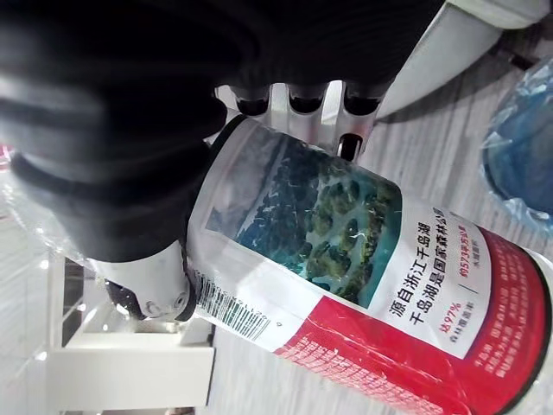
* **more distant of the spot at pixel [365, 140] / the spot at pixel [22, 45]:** spot at pixel [365, 140]
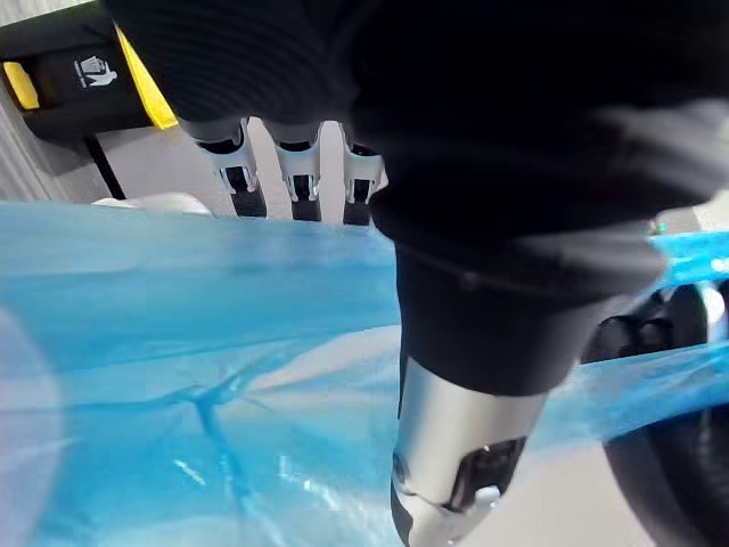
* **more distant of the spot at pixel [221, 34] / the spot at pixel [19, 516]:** spot at pixel [19, 516]
